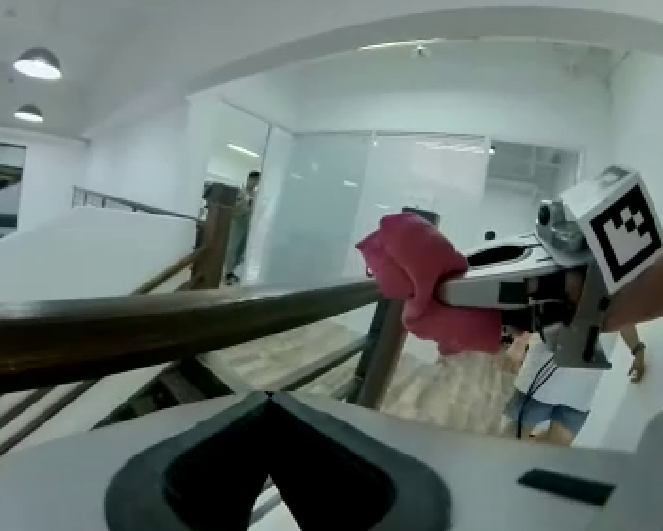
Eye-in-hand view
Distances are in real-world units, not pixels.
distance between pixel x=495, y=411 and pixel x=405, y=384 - 0.86m
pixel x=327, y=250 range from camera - 3.82m
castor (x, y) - not in view
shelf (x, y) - not found
